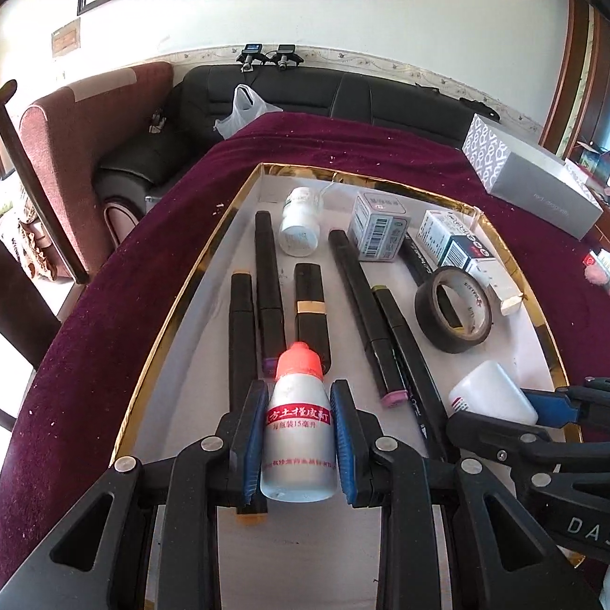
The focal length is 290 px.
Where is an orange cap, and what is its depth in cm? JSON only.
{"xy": [298, 359], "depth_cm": 11.9}
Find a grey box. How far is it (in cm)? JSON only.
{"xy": [509, 157], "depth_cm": 30.1}
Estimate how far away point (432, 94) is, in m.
1.015
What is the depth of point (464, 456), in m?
0.114
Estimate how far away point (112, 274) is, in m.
0.179
